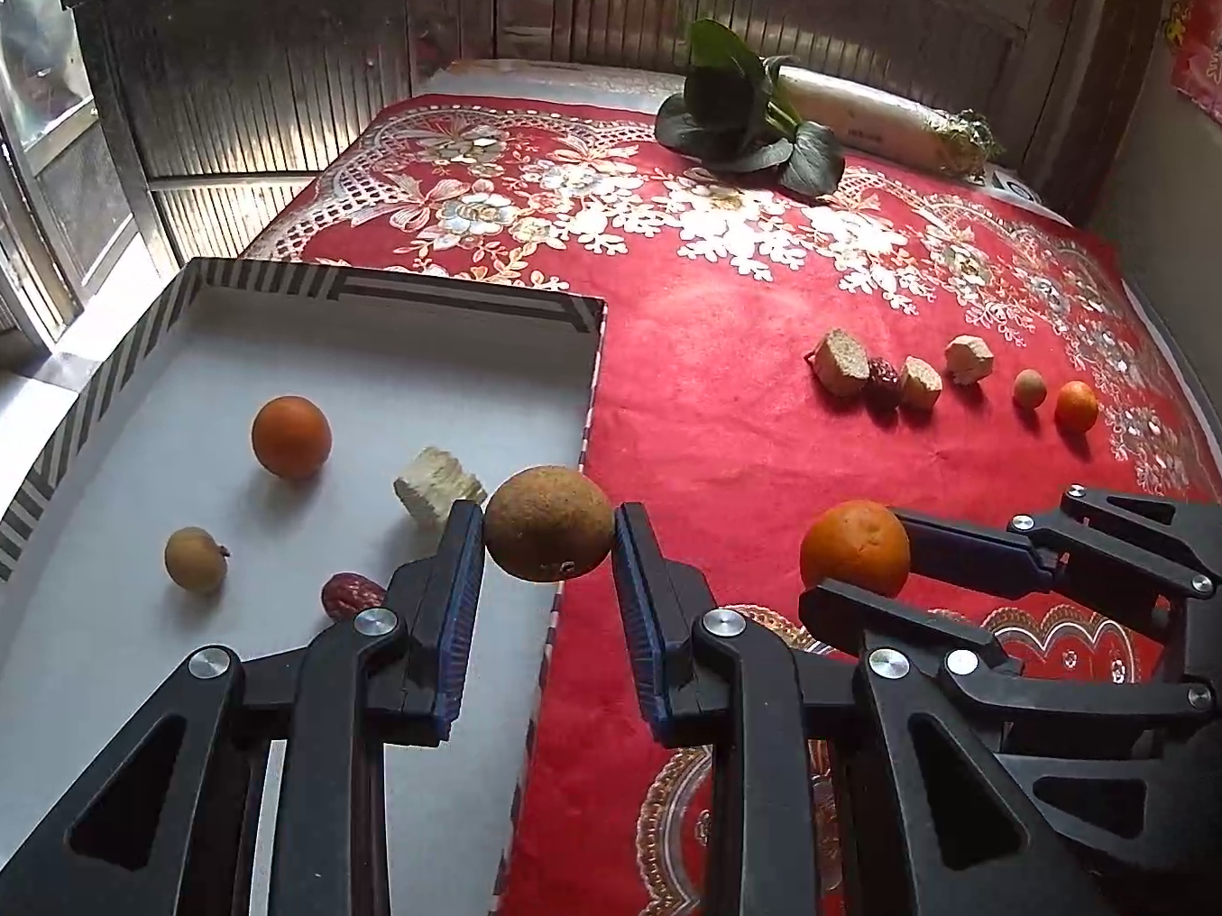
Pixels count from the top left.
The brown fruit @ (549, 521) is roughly 2.7cm across.
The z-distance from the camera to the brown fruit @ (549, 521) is 11.0cm.
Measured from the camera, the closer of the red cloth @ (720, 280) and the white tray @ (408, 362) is the white tray.
